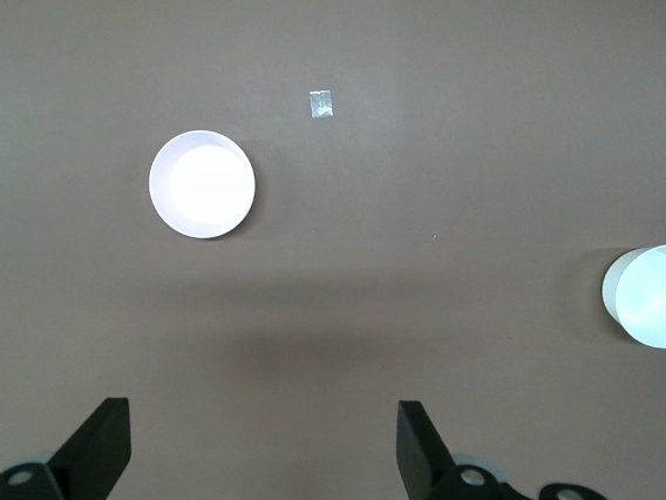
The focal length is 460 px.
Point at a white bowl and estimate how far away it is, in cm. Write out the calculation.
Pixel: (641, 296)
Edges: (633, 250), (633, 338)
Size in pixels = 338 - 250 = 88 px
Physical size ≈ 10.0 cm
Distance = focal length × physical size / size in pixels = 460 × 10.0 / 88 = 52.3 cm
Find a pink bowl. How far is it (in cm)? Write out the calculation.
Pixel: (203, 183)
Edges: (202, 130), (202, 238)
Size in pixels = 238 - 130 = 108 px
Physical size ≈ 12.7 cm
Distance = focal length × physical size / size in pixels = 460 × 12.7 / 108 = 54.1 cm
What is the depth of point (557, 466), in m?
0.58
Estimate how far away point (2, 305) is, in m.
0.58
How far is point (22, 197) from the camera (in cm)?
56.2
